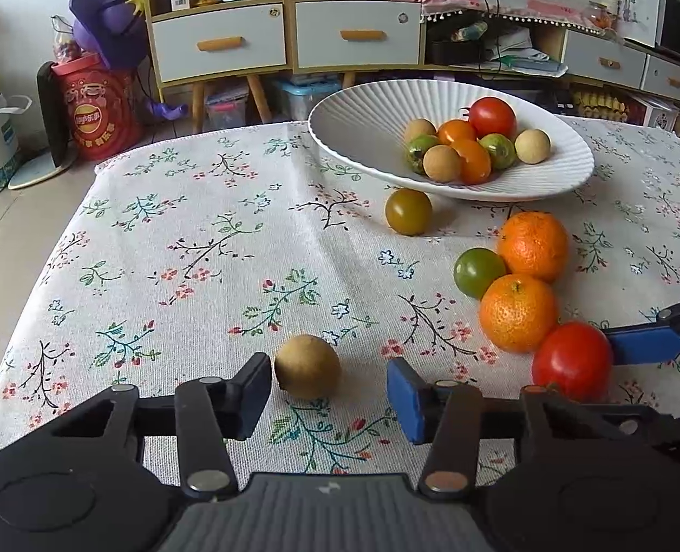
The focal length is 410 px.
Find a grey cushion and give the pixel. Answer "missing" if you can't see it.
missing
Give a pixel on a brown longan, and its distance along the optical axis in metres. Answer "missing" if you can't see it.
(306,365), 0.149 m
